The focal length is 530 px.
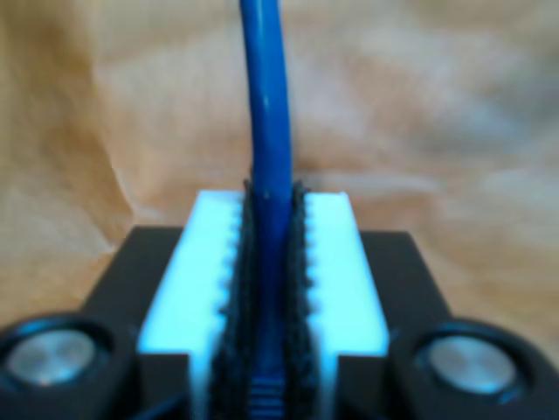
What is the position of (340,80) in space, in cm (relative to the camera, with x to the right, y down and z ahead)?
(1.6, -3.7, 15.7)

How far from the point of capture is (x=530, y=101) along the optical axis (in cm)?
15.3

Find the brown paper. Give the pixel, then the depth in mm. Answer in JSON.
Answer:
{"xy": [454, 122], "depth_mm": 156}

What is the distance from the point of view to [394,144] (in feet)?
0.524

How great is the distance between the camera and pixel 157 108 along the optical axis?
163 millimetres

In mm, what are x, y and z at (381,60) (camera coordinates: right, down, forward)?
(28, -43, 155)

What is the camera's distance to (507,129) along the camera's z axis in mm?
155

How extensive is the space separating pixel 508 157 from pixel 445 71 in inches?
1.25

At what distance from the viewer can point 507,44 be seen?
0.150 metres

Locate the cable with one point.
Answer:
(266, 115)

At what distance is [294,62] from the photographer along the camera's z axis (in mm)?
157

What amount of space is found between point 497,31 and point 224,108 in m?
0.080

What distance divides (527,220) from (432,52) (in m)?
0.057

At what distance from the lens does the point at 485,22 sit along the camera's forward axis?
5.88 inches

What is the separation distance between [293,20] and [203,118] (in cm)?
3.9

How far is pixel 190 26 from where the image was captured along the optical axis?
6.10 inches
